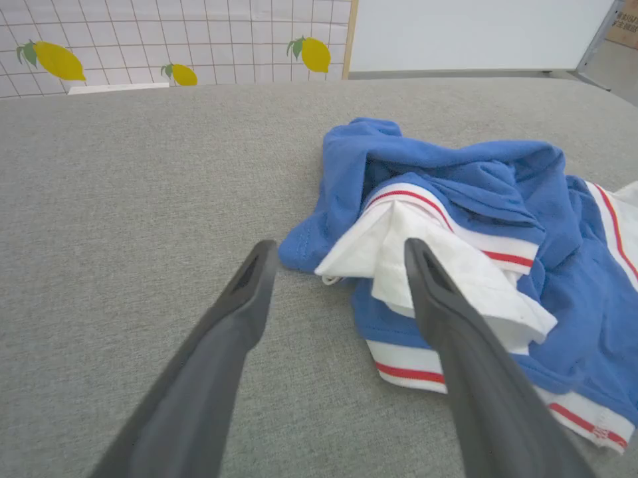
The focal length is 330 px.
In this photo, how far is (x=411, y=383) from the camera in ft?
0.516

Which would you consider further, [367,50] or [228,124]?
[367,50]

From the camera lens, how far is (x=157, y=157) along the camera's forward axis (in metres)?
0.255

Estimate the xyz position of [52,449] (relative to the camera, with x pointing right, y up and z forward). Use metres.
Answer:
(-0.114, -0.090, 0.139)

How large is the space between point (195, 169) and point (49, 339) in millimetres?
140

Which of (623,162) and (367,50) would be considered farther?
(367,50)

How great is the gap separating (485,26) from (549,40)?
294 mm

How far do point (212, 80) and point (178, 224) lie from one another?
664 millimetres

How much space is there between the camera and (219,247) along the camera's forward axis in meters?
0.205

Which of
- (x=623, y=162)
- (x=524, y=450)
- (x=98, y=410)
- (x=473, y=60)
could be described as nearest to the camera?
(x=524, y=450)

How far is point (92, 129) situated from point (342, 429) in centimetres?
30.0

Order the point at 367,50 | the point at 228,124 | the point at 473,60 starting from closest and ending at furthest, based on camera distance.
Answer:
the point at 228,124 < the point at 367,50 < the point at 473,60

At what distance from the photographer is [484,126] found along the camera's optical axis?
346 millimetres

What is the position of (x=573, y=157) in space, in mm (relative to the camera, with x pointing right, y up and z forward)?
(265, 85, 327)

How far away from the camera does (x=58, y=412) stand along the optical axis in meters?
0.147

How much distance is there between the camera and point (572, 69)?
3.795 ft

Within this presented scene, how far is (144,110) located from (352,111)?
7.88 inches

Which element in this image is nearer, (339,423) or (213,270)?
(339,423)

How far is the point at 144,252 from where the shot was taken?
19.9 cm

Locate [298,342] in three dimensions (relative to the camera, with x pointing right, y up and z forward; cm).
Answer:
(-1.1, -5.4, 17.3)

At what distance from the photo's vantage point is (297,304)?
0.186 m

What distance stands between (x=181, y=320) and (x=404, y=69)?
102.7 cm

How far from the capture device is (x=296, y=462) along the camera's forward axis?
142 mm
